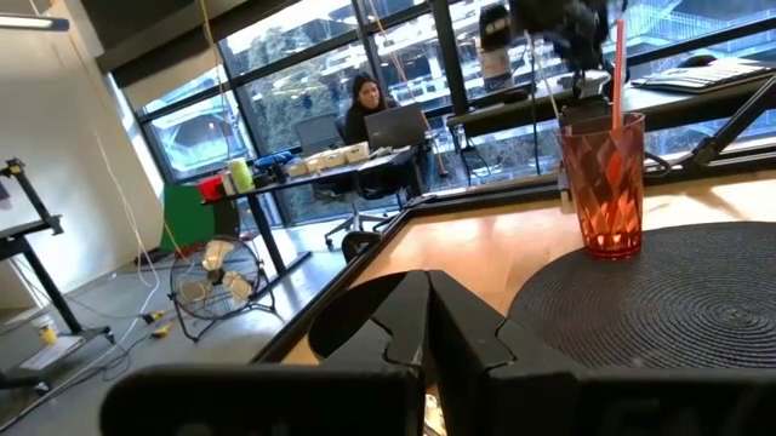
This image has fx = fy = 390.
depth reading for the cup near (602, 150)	43 cm
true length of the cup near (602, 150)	17 cm
